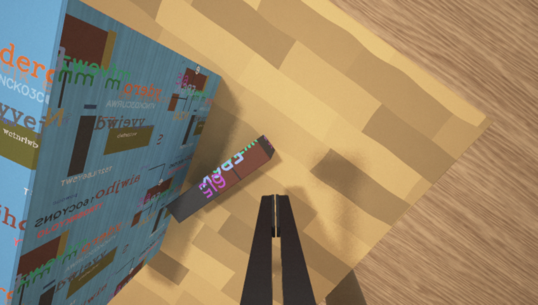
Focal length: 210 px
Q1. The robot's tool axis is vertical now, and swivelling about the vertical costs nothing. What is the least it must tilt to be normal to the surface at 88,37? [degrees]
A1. 90

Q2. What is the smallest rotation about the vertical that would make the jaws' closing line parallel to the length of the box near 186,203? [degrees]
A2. 35

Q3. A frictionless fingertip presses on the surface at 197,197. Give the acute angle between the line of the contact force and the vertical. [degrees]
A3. 0

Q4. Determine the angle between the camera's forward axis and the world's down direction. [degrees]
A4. 12

